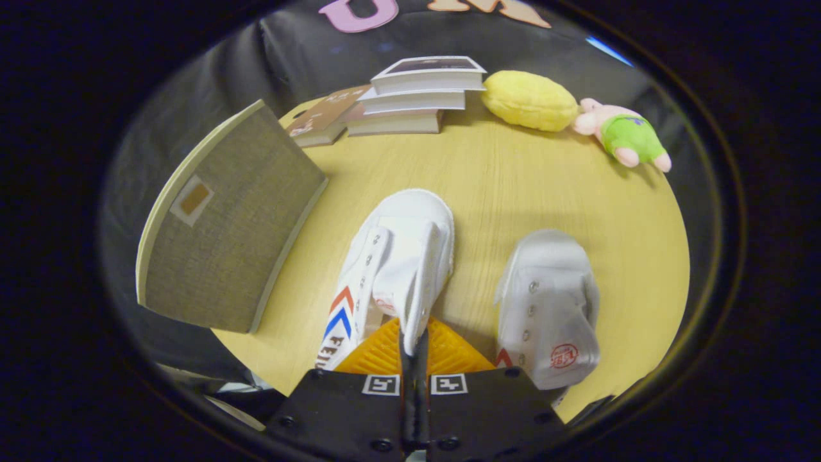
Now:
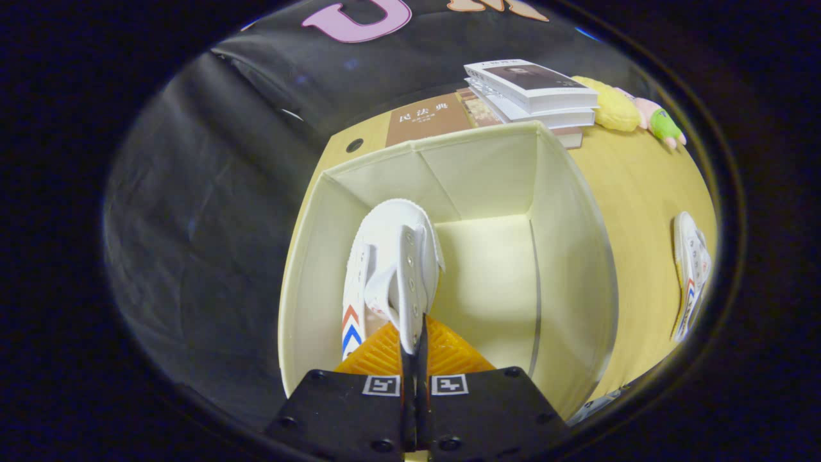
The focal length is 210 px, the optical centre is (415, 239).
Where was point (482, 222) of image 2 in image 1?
hidden
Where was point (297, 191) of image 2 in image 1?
hidden
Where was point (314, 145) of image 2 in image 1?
[287, 110]
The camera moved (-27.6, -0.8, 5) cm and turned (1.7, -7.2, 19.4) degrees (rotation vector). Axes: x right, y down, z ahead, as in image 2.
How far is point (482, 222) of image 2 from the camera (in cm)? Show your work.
Same point in image 1: hidden, so can't triangulate
Depth by eye ~ 25.5 cm
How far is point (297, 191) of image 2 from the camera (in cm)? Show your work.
Same point in image 1: hidden, so can't triangulate
Depth by eye ~ 67.1 cm
